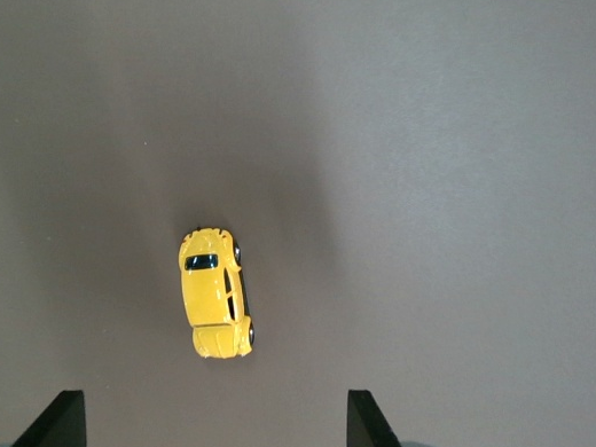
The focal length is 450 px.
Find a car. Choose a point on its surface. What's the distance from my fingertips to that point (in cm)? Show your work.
Where the fingertips would meet: at (217, 398), depth ≈ 16.4 cm
Car: at (214, 293), depth ≈ 32.8 cm
Ahead = object depth - fingertip depth = 32.8 - 16.4 = 16.4 cm
Right of the fingertips ≈ -1.2 cm
Down from the fingertips ≈ -1.6 cm
Total distance = √(ahead² + right² + down²) = √(16.4² + (-1.2)² + (-1.6)²) = 16.5 cm
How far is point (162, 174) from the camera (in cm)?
35.2
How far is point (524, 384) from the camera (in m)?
0.331
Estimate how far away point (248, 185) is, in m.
0.340
